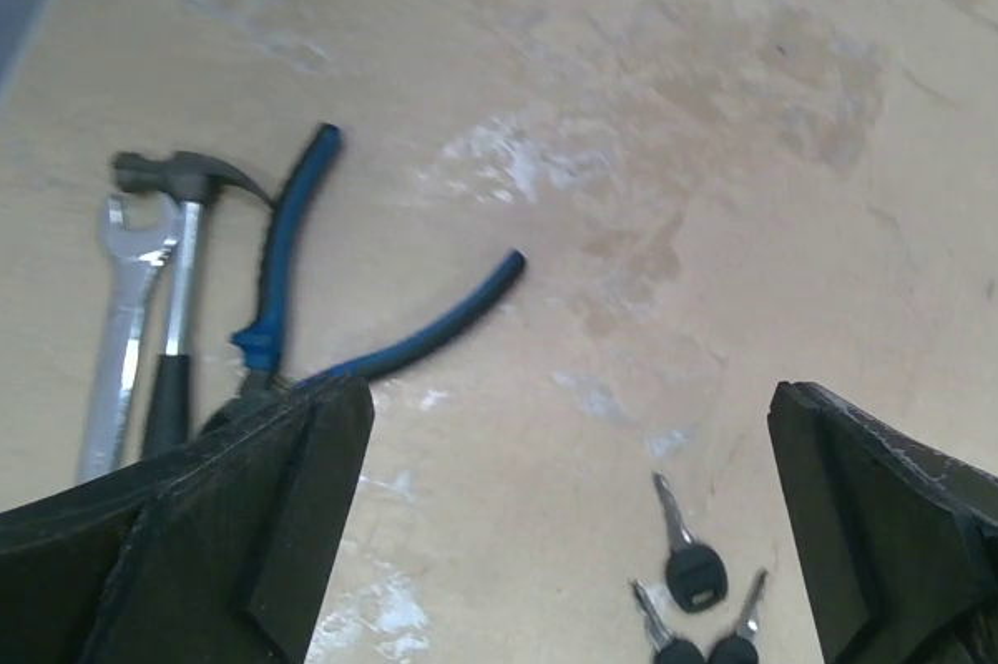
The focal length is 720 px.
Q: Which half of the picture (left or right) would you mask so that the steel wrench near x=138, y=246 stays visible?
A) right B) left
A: A) right
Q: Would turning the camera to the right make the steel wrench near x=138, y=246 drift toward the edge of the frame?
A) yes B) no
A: A) yes
